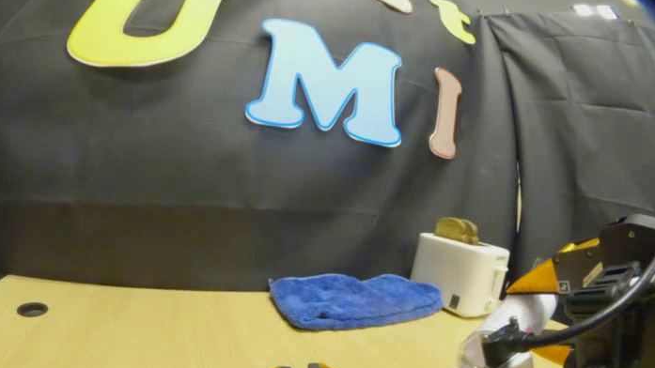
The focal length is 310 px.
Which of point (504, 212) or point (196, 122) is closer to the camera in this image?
point (196, 122)

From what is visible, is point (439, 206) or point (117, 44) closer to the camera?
point (117, 44)

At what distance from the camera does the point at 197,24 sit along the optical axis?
1.637 feet

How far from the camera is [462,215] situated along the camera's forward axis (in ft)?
2.852

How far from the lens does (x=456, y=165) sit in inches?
33.98

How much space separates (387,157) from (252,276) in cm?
44.7

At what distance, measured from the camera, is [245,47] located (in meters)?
0.583

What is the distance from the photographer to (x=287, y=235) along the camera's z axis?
1.978 feet

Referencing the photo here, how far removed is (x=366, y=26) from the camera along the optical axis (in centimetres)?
73.9

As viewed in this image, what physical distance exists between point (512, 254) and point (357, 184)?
2.185 ft

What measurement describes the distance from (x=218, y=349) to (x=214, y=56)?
61.3 centimetres

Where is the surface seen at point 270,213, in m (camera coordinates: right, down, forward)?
(-0.114, 0.066, 0.588)

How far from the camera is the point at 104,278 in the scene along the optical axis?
17.36 inches

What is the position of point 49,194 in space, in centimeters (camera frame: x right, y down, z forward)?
(-51.7, -1.4, 38.8)

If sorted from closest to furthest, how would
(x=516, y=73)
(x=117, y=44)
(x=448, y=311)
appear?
1. (x=117, y=44)
2. (x=448, y=311)
3. (x=516, y=73)

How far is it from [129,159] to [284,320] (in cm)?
44.2

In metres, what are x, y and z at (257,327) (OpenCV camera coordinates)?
(-0.110, 0.255, 0.414)

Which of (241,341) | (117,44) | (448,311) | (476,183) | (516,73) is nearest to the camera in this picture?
(241,341)

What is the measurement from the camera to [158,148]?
496 mm

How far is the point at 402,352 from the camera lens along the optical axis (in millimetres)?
380

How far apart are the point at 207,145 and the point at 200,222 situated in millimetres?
168

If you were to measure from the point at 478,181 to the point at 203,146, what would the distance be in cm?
82.1
